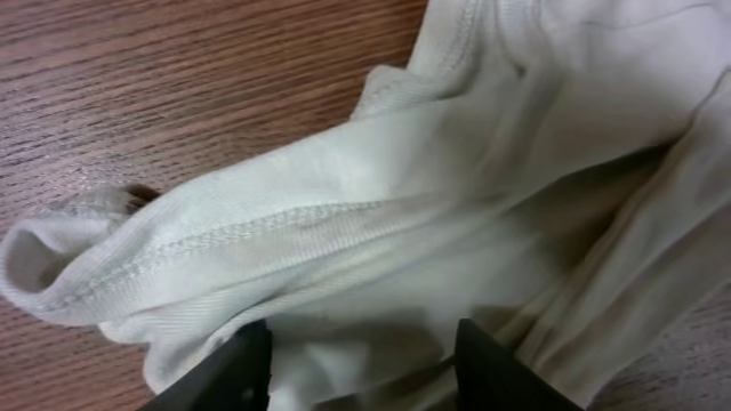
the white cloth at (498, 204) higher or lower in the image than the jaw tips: higher
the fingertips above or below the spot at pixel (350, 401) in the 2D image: above
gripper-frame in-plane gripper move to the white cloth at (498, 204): right 4.0 centimeters; up 2.5 centimeters
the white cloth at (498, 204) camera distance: 10.9 centimeters
